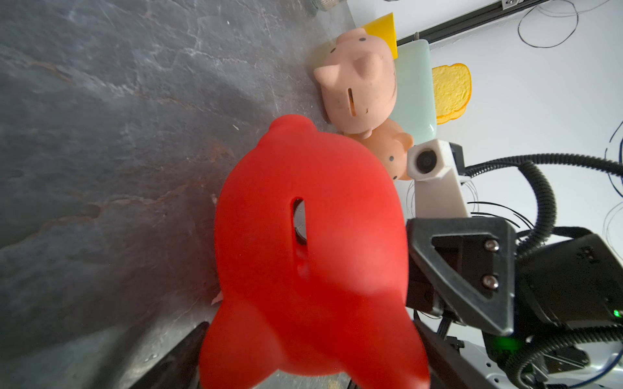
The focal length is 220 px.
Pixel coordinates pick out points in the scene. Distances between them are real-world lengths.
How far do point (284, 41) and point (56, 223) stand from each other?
0.766 feet

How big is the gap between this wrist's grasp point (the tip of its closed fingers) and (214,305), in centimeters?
6.5

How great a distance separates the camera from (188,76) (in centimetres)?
12.4

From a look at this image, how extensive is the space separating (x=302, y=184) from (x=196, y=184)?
2.97 inches

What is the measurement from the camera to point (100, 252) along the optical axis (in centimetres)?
8.4

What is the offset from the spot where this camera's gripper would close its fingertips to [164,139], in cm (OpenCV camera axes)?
(-7.3, -7.7, 1.4)

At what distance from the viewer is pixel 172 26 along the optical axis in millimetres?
119

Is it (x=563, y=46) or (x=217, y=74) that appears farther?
(x=563, y=46)

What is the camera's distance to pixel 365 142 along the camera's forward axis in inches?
13.21

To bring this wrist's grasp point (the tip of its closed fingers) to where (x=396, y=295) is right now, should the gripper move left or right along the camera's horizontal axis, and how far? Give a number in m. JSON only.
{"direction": "right", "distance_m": 0.033}

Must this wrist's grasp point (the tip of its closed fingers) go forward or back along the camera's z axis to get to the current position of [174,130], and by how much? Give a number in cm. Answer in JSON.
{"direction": "forward", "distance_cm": 1.9}

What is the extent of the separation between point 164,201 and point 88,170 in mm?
30

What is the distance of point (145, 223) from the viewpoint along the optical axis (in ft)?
0.32

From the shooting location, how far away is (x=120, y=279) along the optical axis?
89mm

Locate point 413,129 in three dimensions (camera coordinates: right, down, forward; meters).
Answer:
(0.255, -0.153, 0.533)

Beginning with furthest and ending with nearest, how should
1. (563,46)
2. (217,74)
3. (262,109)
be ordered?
(563,46), (262,109), (217,74)

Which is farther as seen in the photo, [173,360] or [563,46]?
[563,46]

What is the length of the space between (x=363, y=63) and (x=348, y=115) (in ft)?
0.19

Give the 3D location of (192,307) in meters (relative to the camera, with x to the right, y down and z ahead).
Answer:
(-0.062, 0.055, 0.115)

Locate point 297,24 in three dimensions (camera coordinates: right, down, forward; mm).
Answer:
(-15, -194, 262)

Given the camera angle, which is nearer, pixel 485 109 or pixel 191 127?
pixel 191 127

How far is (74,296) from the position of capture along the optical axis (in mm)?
76

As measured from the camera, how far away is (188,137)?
121mm

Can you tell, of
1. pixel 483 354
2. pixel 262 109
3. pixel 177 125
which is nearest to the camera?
pixel 177 125

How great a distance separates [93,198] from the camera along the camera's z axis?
0.08m

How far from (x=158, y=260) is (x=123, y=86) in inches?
2.93
